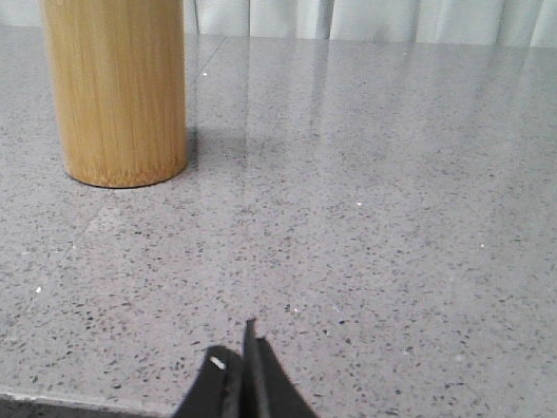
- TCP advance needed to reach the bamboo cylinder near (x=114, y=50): 198 mm
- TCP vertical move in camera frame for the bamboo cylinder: up
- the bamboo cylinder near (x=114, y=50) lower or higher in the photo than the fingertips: higher
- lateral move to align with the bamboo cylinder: left by 66 mm
